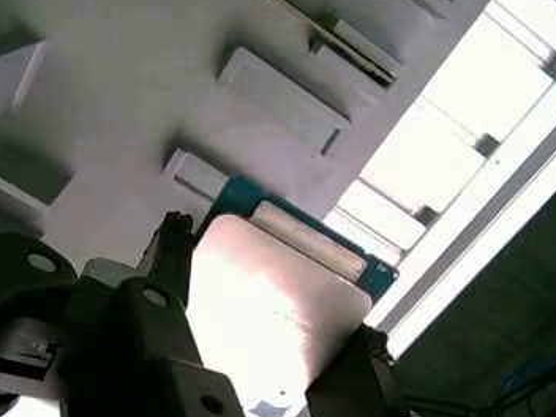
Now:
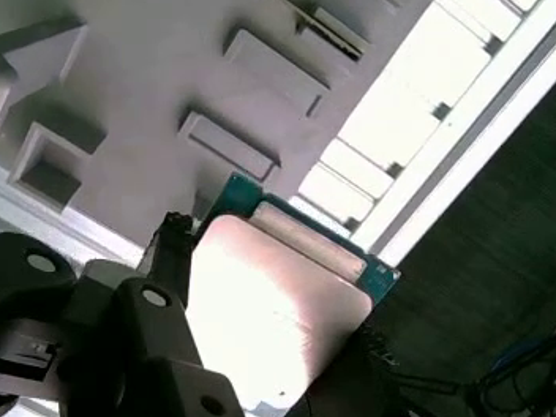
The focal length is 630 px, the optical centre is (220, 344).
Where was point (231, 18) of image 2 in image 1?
[227, 31]
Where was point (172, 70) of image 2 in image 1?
[154, 97]
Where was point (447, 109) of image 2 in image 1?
[495, 144]
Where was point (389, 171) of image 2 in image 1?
[420, 217]
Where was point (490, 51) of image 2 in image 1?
[551, 72]
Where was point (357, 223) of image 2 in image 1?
hidden
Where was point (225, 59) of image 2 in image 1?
[219, 83]
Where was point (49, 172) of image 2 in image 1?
[3, 222]
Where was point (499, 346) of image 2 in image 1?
[512, 365]
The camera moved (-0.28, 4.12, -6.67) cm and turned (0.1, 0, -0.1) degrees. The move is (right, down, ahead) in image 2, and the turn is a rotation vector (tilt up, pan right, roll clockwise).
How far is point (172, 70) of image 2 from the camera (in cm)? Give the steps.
Match in image 1: (154, 97)
Lens distortion: small
Corrected for the turn = (154, 97) rotated by (-0.1, 0, 0.1) degrees = (154, 98)
Disparity in y = 98 - 70 = 28 px
Pixels from centre = 98 - 344 = -246 px
Depth = (focal length * move down - pixels from centre * move ahead) / disparity = (630 * 4.12 - (-246) * (-6.67)) / 28 = (2595.6 - 1640.82) / 28 = 954.78 / 28 = 34.1 cm
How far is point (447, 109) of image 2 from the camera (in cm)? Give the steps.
Match in image 1: (495, 144)
Lens distortion: small
Corrected for the turn = (495, 144) rotated by (-0.1, 0, 0.1) degrees = (495, 146)
Disparity in x = 495 - 447 = 48 px
Pixels from centre = 495 - 220 = 275 px
Depth = (focal length * move right - pixels from centre * move ahead) / disparity = (630 * (-0.28) - 275 * (-6.67)) / 48 = (-176.4 - (-1834.25)) / 48 = 1657.85 / 48 = 34.5 cm
